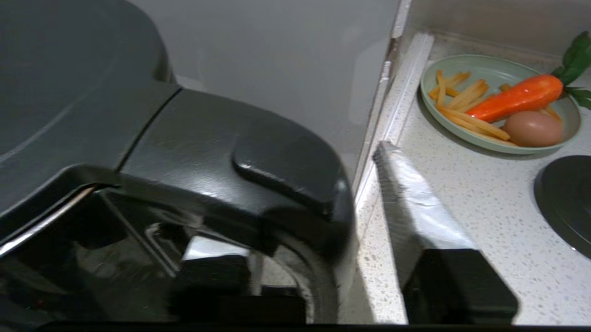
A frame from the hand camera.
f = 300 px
**Pixel (502, 254) is how far from the camera? [m] Answer in a sentence.**
The scene depth at pixel (502, 254) is 0.295 metres.

**Which object has the greater depth, pixel (549, 293) or pixel (429, 14)? Answer in a sentence.**
Comparing pixel (429, 14) and pixel (549, 293), the more distant object is pixel (429, 14).

**Say whether pixel (522, 250) sits closer to the lens than pixel (575, 19) does.**
yes

**Camera-to-pixel (551, 220) range? [m] Answer in a sentence.**
The distance from the camera to pixel (551, 220) comes out to 0.309 metres.

**Judging from the image, how far is pixel (494, 81) from pixel (551, 220)? [m] Answer in a sentence.**
The distance from pixel (494, 81) to pixel (551, 220) is 0.230 metres.

**What's the camera depth reading for pixel (494, 81)? [m] Answer in a sentence.**
The z-distance from the camera to pixel (494, 81) is 0.442 metres.

**I'm wondering how far pixel (429, 14) is from pixel (575, 19). [m] Tell me briefly.**
Straight-line distance, pixel (575, 19) to pixel (429, 14): 0.171 metres.

**How far is pixel (502, 254) from pixel (549, 293)? [m] Tell me briefly.**
Straight-line distance, pixel (502, 254) to pixel (549, 293): 0.046 metres.

